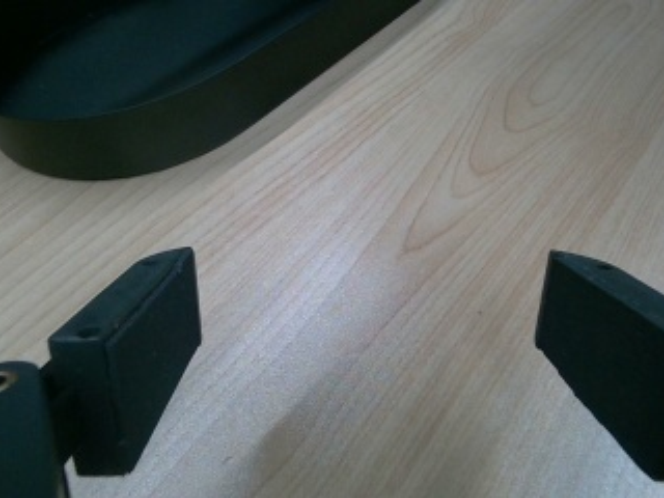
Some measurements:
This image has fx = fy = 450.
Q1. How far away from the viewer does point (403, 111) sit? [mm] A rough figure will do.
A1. about 198 millimeters

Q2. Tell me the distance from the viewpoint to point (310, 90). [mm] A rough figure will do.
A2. about 211 millimeters

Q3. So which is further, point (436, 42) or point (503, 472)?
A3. point (436, 42)

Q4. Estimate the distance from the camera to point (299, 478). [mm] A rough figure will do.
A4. about 116 millimeters

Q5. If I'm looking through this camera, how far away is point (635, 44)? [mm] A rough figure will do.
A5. about 216 millimeters

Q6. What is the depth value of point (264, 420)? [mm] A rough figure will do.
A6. about 125 millimeters

